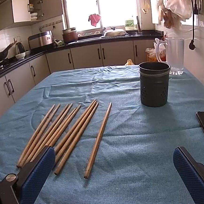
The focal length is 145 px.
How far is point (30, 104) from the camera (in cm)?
44.8
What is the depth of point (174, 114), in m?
0.325
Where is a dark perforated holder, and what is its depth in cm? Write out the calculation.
Pixel: (154, 87)
Edges: (139, 84), (168, 84)
Size in the image = 168 - 139 = 29 px
True size ≈ 7.2 cm
Distance from the camera = focal length · true size / size in the image = 145 · 7.2 / 29 = 36.0 cm
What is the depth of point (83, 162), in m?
0.232
